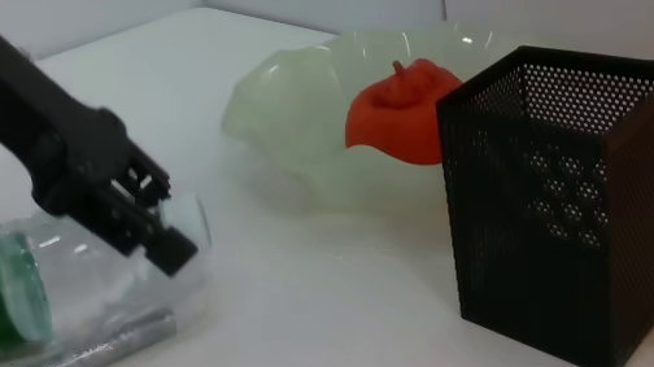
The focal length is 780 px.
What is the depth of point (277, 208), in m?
0.49
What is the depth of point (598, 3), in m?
0.54
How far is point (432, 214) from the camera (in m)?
0.45
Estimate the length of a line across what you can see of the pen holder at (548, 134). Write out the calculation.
True span ≈ 13.2 cm
Edges: (546, 49), (546, 350)
Span in the image = 350 − 49 = 301 px
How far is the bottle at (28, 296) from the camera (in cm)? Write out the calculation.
True span ≈ 6.4 cm
Edges: (6, 223), (46, 354)
Span in the image = √((46 − 6)² + (354 − 223)²) = 137 px
Depth = focal length × true span ÷ span in the image = 780 × 6.4 ÷ 137 = 36.4 cm
